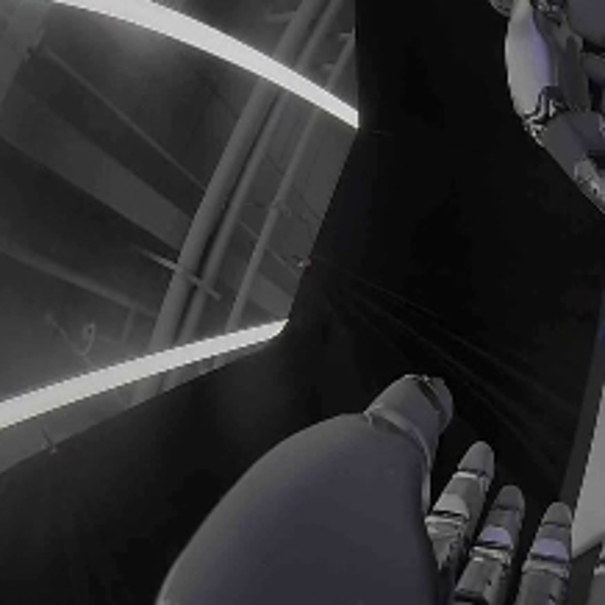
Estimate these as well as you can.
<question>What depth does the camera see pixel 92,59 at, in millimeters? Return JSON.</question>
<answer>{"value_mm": 1976}</answer>
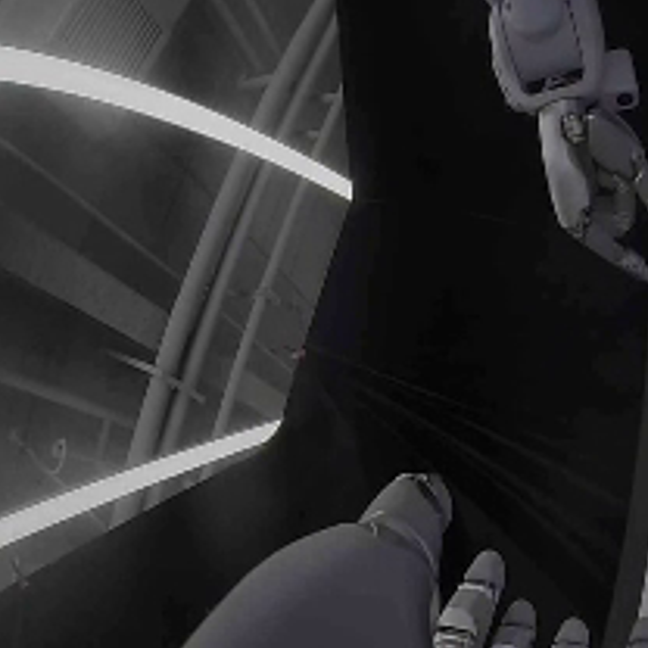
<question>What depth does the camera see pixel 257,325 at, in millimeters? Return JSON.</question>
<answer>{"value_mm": 2806}</answer>
